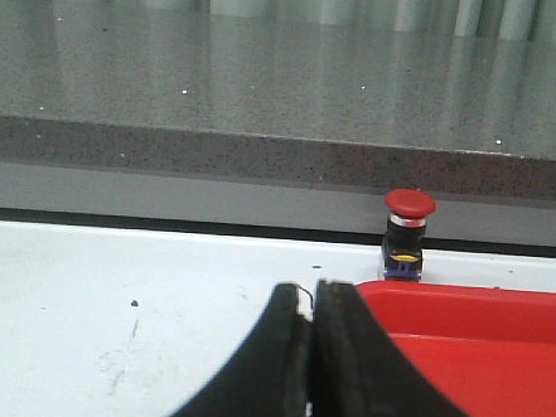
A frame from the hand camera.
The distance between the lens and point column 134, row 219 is 56.6 centimetres.
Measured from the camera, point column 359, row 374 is 8.4 centimetres away.
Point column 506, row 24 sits 108.5 centimetres from the camera.
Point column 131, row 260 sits 50.6 centimetres from the camera.
